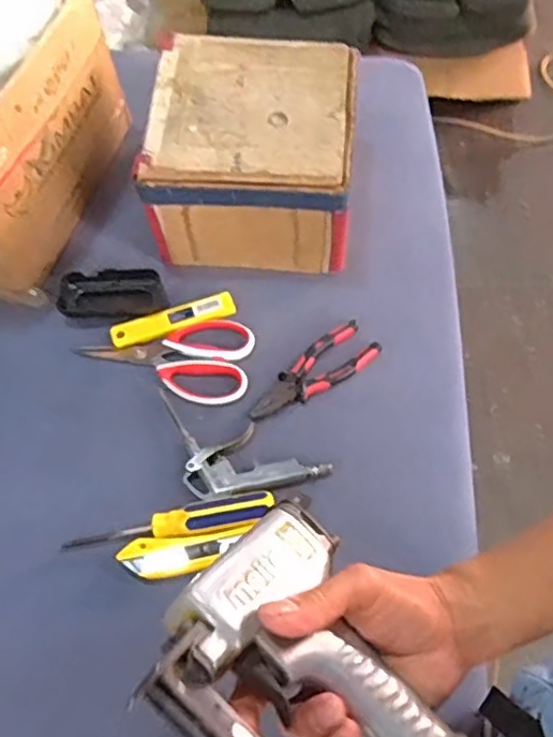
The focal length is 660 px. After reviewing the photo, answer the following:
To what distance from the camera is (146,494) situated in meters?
0.649

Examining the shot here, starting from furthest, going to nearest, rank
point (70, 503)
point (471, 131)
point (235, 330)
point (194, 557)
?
point (471, 131) → point (235, 330) → point (70, 503) → point (194, 557)

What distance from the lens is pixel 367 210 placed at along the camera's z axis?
0.794 metres

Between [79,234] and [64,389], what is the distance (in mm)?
205

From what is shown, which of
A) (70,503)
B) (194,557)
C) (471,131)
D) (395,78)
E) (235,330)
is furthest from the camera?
(471,131)

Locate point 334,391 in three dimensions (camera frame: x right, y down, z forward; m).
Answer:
(0.061, 0.024, 0.685)

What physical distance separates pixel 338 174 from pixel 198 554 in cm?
39.3

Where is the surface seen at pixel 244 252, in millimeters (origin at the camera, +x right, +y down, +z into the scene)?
(-34, -127, 758)

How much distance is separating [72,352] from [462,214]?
4.456ft

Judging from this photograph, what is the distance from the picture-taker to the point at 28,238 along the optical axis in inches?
28.72

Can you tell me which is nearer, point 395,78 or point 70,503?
point 70,503

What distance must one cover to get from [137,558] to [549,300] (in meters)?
1.360

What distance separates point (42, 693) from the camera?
57.1 cm

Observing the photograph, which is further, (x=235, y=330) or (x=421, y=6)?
(x=421, y=6)

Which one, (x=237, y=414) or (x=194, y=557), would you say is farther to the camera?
(x=237, y=414)

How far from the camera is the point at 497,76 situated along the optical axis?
210.2 centimetres

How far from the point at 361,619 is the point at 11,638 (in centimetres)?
41.3

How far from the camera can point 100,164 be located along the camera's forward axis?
85.8cm

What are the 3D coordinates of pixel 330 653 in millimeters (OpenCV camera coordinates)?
(27, 144, 319)

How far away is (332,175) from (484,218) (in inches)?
51.05

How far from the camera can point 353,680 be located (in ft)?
1.034

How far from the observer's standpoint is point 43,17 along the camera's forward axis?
0.684 meters

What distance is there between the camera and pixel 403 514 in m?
0.618
